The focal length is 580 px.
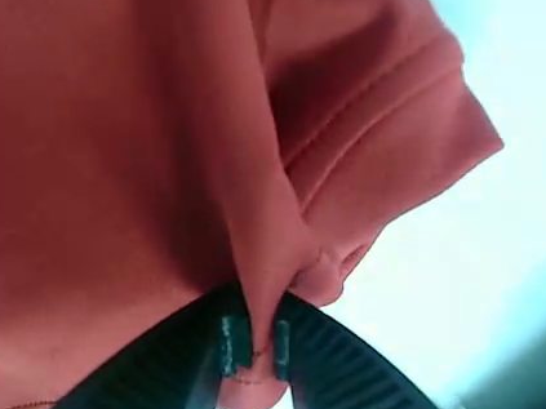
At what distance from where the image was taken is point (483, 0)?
0.122m

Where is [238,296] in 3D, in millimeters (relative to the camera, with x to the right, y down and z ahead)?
(-8, 20, 128)

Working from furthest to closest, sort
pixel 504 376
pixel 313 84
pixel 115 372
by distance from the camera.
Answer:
pixel 504 376
pixel 313 84
pixel 115 372

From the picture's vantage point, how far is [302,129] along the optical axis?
0.400 feet

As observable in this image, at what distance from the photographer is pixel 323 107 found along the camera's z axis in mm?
120

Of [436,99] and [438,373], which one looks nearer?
[436,99]

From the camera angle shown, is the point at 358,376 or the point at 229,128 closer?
the point at 358,376

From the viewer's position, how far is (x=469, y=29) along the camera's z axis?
0.125 metres

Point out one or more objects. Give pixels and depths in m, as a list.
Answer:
- red shirt (56, 130): 0.132 m

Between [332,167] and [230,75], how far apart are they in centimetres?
2.8

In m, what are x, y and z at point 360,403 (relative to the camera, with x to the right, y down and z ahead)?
(0.014, 0.033, 0.094)

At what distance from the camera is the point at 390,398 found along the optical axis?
0.312 feet

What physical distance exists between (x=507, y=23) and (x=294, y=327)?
7.8cm

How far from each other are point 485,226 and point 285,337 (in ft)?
0.198

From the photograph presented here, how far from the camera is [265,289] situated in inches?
4.97

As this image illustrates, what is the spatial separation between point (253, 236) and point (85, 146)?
44 millimetres

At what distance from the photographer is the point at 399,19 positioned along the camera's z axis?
0.114 m

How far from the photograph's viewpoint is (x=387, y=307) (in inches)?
6.16
